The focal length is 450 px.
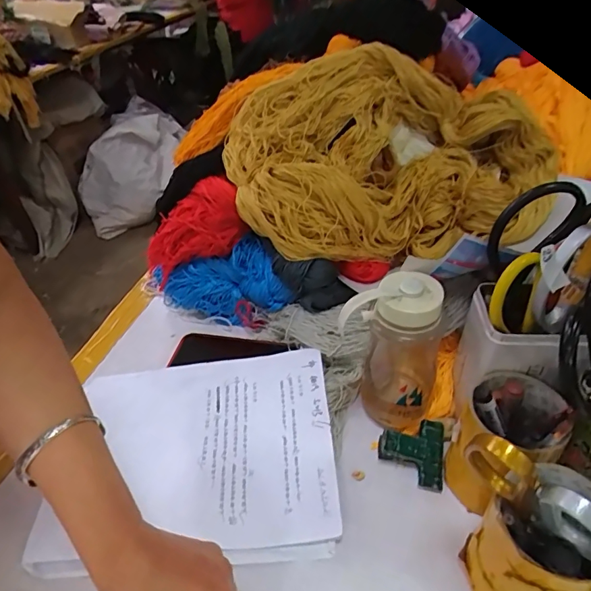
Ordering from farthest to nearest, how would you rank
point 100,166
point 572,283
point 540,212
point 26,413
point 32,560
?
point 100,166 → point 540,212 → point 32,560 → point 572,283 → point 26,413

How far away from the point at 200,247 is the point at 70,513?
0.371 m

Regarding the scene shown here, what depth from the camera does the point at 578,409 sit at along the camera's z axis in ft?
1.175

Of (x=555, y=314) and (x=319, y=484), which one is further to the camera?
(x=319, y=484)

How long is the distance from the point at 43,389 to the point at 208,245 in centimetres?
32.1

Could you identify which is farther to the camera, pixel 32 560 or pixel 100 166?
pixel 100 166

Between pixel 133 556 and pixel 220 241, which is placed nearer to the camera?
pixel 133 556

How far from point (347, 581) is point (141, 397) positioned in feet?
1.024

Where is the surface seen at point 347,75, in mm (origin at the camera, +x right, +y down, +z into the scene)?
(67, -285, 583)

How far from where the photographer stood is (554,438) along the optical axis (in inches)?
13.88

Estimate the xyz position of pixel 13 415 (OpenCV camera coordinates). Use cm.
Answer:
(-19.2, 8.1, 30.6)

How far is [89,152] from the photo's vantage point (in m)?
2.027

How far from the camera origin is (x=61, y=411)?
32.5 centimetres

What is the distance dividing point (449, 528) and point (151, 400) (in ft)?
1.175

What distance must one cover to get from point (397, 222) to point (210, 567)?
0.430 meters

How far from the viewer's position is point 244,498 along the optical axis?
1.490ft

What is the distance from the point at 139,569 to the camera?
30.7 cm

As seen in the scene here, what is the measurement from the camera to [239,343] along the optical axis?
1.953ft

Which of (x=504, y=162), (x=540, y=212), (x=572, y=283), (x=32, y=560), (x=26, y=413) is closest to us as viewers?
(x=26, y=413)

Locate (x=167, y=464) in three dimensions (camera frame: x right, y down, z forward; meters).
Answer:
(-0.138, 0.183, 0.487)

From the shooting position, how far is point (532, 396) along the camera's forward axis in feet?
1.346

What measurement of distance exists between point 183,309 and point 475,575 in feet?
1.566

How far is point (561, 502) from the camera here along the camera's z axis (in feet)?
0.769
